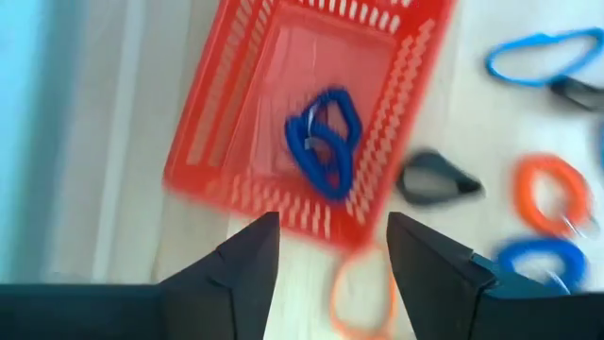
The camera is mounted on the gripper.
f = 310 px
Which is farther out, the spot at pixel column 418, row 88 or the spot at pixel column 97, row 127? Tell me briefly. The spot at pixel column 97, row 127, I'd say.
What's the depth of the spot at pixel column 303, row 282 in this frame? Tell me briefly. 21.5 centimeters or so.
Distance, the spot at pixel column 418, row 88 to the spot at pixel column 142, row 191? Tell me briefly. Just about 19.5 centimeters.
